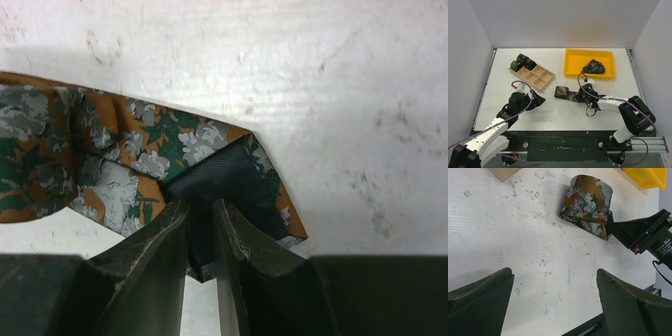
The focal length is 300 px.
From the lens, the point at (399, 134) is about 127mm away.
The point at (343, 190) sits 136mm from the camera.
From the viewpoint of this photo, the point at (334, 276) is 32mm away.
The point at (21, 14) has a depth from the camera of 176mm.
